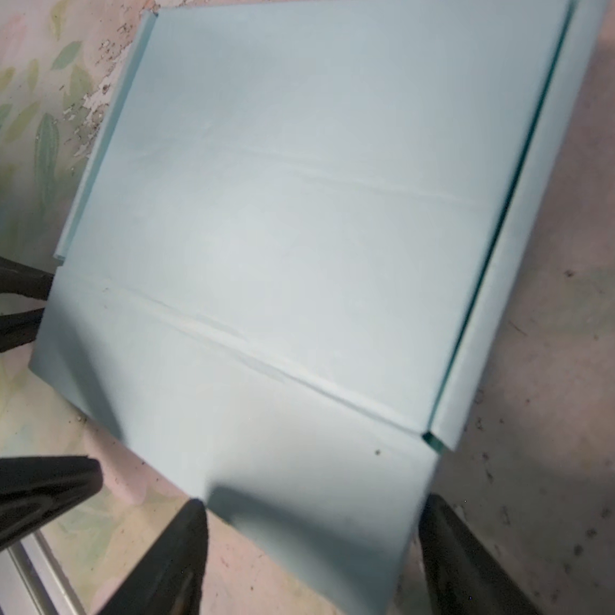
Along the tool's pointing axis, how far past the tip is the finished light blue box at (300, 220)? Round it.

4 centimetres

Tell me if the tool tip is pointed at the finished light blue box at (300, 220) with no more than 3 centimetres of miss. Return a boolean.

false

